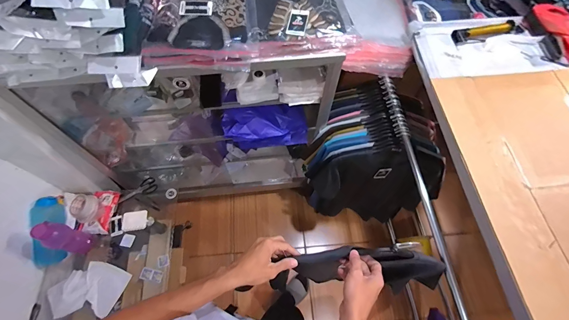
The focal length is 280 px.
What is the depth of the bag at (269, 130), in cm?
111.7
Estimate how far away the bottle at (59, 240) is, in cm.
107.1
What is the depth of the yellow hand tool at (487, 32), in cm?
88.9
